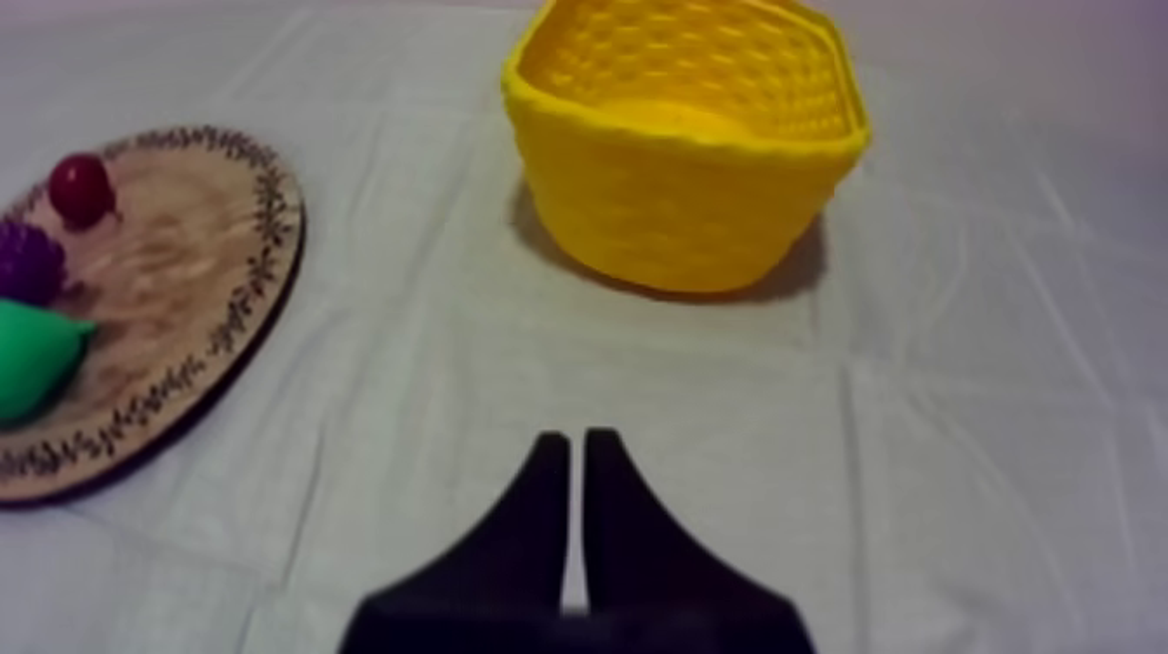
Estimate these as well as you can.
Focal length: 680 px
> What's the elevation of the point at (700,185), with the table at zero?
approx. 3.3 inches
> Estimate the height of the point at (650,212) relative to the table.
approx. 2.4 inches
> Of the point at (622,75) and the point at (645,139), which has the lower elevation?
the point at (622,75)
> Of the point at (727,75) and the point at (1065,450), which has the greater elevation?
the point at (727,75)
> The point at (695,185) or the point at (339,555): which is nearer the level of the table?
the point at (339,555)
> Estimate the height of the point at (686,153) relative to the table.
approx. 3.9 inches
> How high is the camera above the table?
approx. 10.2 inches
